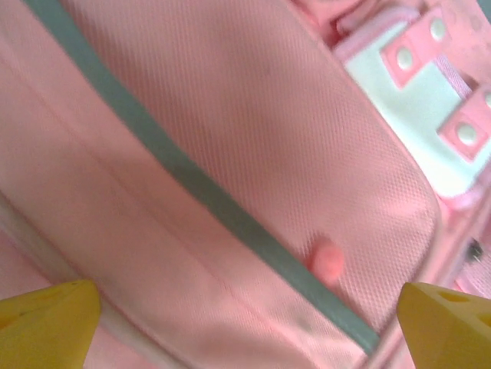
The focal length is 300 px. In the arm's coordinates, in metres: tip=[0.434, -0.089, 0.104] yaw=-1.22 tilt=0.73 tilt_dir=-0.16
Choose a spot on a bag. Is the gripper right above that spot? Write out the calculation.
Bag: pixel (231, 115)
Spot straight below the gripper: (220, 284)
Gap right in the picture ≈ 0.003 m
Gap up in the picture ≈ 0.069 m
Picture right, in the arm's axes = (cos(yaw), sin(yaw)) = (cos(-1.22), sin(-1.22)) = (0.344, -0.939)
Picture up, in the arm's axes = (-sin(yaw), cos(yaw)) = (0.939, 0.344)
Move = gap right * picture right + gap up * picture up = 0.003 * (0.344, -0.939) + 0.069 * (0.939, 0.344) = (0.066, 0.021) m
New position = tip + move = (0.434, -0.089) + (0.066, 0.021) = (0.500, -0.068) m
Distance to move = sqrt(0.066^2 + 0.021^2) = 0.069 m
Lined up (within 0.02 m)? 0.069 >= 0.02, so no
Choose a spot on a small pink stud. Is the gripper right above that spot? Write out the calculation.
Small pink stud: pixel (329, 262)
Spot straight below the gripper: (220, 284)
Gap right in the picture ≈ 0.049 m
Gap up in the picture ≈ 0.008 m
Picture right, in the arm's axes = (cos(yaw), sin(yaw)) = (cos(-1.22), sin(-1.22)) = (0.344, -0.939)
Picture up, in the arm's axes = (-sin(yaw), cos(yaw)) = (0.939, 0.344)
Move = gap right * picture right + gap up * picture up = 0.049 * (0.344, -0.939) + 0.008 * (0.939, 0.344) = (0.024, -0.043) m
New position = tip + move = (0.434, -0.089) + (0.024, -0.043) = (0.458, -0.132) m
Distance to move = sqrt(0.024^2 + (-0.043)^2) = 0.049 m
Lined up (within 0.02 m)? 0.049 >= 0.02, so no
